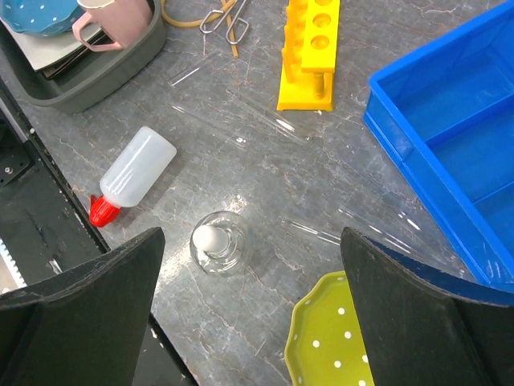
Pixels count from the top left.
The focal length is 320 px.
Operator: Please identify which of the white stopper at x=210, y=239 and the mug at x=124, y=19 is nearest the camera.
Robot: the white stopper
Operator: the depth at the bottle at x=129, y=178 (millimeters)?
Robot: The camera is 410 mm from the bottle at x=129, y=178.
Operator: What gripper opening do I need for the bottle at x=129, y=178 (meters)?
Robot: Maybe 0.058 m.
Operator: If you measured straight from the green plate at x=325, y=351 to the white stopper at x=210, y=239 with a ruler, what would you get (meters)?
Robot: Estimated: 0.188 m.
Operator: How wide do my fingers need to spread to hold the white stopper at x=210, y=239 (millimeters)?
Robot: Approximately 28 mm.
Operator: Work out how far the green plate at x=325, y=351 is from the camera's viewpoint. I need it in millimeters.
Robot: Looks like 355 mm.
